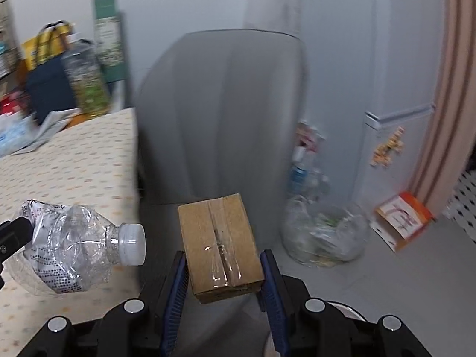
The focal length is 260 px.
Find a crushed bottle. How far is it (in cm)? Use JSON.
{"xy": [72, 247], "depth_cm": 16.0}
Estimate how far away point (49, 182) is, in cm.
40.5
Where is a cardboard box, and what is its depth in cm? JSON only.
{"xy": [219, 247], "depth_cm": 11.4}
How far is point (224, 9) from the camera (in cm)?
89.1
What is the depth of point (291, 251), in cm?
103.0
